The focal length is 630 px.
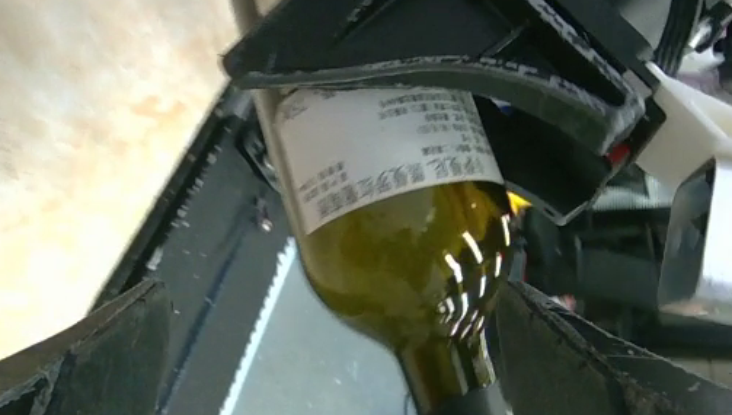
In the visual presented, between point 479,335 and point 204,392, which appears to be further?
point 204,392

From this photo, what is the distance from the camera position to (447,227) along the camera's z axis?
0.624 ft

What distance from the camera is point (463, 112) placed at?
0.208m

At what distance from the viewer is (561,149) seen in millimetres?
242

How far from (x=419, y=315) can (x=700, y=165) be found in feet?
0.308

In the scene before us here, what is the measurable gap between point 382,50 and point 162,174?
0.280 m

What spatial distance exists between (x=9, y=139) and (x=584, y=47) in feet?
0.951

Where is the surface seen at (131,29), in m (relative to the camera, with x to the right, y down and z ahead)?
(-0.154, -0.117, 0.404)

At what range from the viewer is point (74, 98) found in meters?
0.360

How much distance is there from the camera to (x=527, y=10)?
165 mm

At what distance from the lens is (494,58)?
170 millimetres

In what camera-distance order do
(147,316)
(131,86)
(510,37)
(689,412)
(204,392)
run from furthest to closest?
(204,392)
(131,86)
(510,37)
(147,316)
(689,412)

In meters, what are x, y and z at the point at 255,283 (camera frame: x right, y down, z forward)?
(-0.089, 0.060, 0.497)

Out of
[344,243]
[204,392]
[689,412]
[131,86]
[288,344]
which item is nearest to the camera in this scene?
[689,412]

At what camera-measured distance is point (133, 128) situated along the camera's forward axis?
400 millimetres

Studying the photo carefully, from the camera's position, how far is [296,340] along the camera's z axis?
1.791ft

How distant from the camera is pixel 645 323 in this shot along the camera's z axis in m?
3.785

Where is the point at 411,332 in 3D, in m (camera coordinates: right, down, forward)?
(0.013, 0.038, 0.194)

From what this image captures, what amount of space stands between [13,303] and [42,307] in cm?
1.8

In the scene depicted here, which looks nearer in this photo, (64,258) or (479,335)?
(479,335)

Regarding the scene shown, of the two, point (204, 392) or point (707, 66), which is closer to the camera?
point (204, 392)

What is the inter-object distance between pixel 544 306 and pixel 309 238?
9.3 cm

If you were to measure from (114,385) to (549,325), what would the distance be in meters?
0.078
